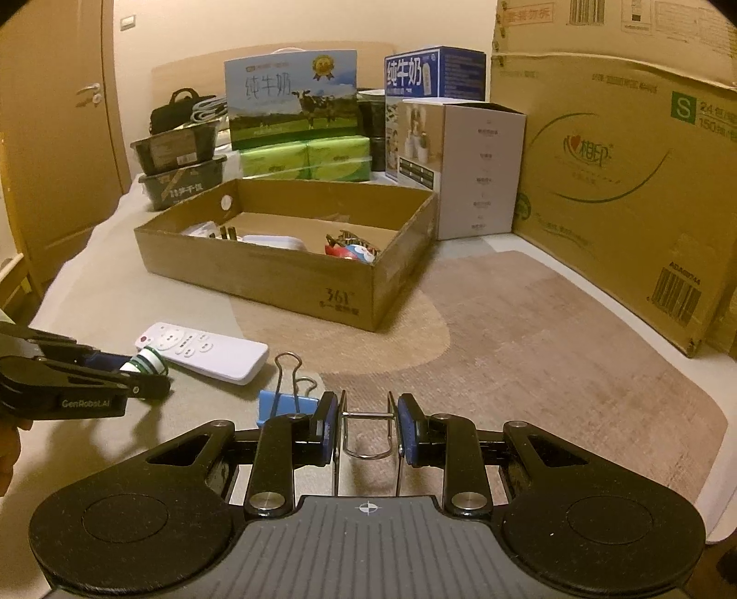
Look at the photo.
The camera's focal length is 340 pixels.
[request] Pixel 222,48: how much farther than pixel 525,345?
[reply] Approximately 94.8 centimetres
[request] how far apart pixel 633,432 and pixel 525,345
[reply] Approximately 12.4 centimetres
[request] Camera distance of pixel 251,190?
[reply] Approximately 51.7 centimetres
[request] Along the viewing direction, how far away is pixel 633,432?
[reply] Approximately 19.1 centimetres
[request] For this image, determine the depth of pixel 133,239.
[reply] Approximately 50.6 centimetres
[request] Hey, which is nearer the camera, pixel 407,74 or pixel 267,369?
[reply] Pixel 267,369
